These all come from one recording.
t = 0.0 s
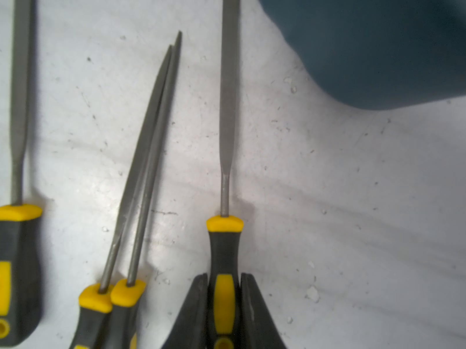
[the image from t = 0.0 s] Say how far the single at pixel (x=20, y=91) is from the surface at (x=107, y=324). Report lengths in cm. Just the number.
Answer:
11.0
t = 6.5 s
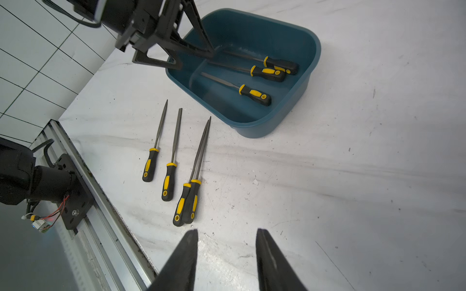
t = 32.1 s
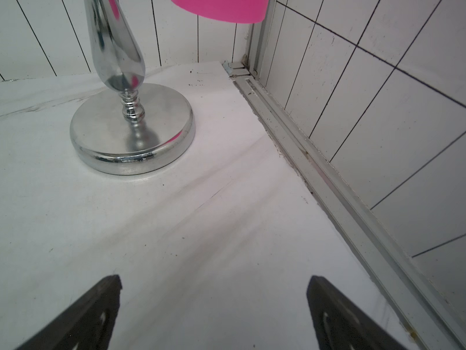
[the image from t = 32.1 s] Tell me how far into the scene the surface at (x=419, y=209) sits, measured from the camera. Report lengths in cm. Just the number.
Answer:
23.0
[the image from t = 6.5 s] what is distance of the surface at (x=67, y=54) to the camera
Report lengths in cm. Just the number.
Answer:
50.9
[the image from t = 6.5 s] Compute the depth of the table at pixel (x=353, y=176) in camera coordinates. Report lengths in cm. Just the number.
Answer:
20.2
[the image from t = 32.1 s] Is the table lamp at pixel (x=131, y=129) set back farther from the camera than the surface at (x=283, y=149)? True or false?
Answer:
false
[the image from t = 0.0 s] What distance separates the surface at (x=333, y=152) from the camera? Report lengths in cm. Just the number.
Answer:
10.4
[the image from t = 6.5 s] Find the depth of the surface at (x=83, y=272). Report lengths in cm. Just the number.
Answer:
28.7
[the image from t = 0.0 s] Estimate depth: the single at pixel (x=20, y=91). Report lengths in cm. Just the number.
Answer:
8.8
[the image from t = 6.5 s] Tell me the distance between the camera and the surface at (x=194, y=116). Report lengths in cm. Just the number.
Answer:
33.1
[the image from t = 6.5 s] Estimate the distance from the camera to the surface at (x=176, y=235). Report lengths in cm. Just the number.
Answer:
25.3
